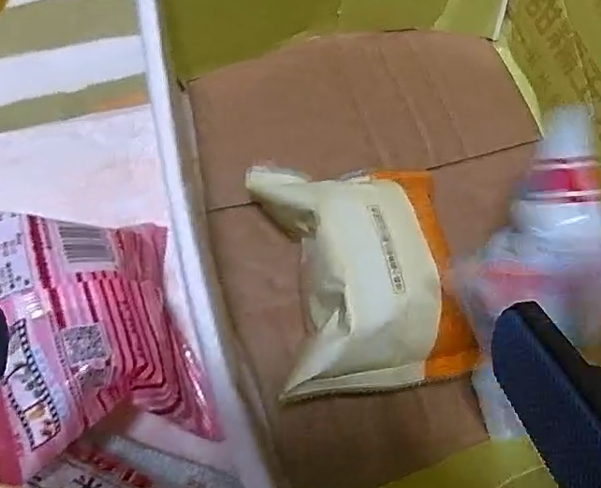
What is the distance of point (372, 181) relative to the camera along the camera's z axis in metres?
0.269

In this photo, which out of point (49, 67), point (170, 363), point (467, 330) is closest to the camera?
point (170, 363)

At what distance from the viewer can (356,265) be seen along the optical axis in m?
0.243

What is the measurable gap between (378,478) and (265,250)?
0.417 ft

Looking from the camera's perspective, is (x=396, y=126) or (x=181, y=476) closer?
(x=181, y=476)

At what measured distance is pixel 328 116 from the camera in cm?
32.5

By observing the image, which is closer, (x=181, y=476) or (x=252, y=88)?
(x=181, y=476)

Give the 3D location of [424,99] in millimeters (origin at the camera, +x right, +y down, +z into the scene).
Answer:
(78, -87, 343)

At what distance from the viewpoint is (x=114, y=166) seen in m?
0.305

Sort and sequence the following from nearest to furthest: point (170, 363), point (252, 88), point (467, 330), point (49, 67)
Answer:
point (170, 363)
point (467, 330)
point (252, 88)
point (49, 67)

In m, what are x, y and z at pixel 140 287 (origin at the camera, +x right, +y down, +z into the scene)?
(-0.065, 0.019, 0.231)

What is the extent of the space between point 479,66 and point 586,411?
0.326 m

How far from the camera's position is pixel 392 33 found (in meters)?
0.357

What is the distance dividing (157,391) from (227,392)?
7.7cm

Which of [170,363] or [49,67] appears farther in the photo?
[49,67]

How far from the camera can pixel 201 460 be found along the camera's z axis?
0.256 m

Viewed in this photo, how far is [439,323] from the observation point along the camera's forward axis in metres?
0.245

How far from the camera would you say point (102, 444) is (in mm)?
225

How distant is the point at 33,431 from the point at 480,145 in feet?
0.943

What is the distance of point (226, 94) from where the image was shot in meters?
0.315

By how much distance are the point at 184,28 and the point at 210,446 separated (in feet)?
0.690

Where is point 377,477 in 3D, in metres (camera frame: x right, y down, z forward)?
(0.038, 0.112, 0.258)

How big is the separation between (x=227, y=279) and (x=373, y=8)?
19.2 centimetres
